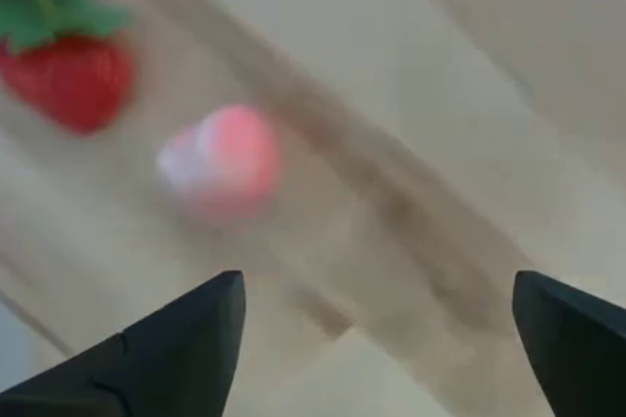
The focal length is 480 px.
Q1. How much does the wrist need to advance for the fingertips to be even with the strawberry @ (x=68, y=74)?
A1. 3.0 cm.

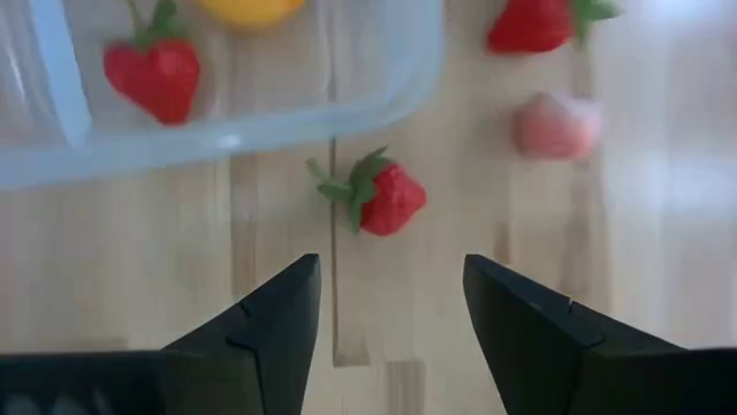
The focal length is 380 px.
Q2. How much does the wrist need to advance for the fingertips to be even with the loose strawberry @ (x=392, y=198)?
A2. 5.1 cm.

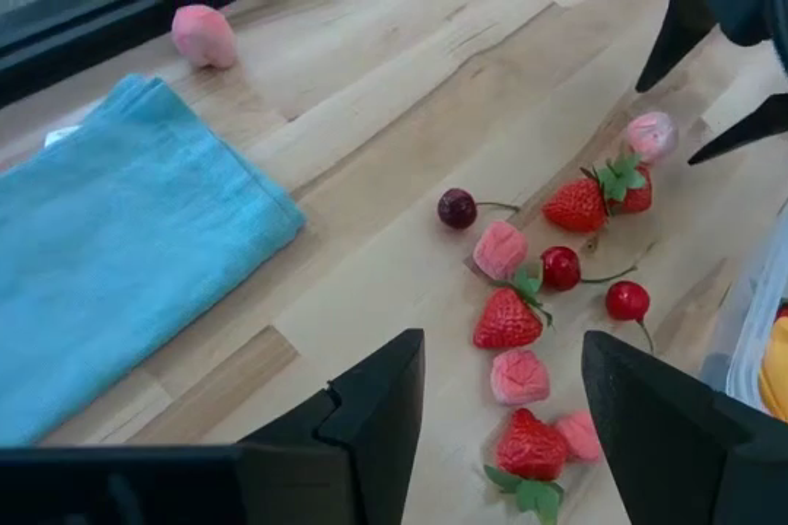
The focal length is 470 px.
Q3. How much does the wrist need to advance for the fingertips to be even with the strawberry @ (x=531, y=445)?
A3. 7.8 cm.

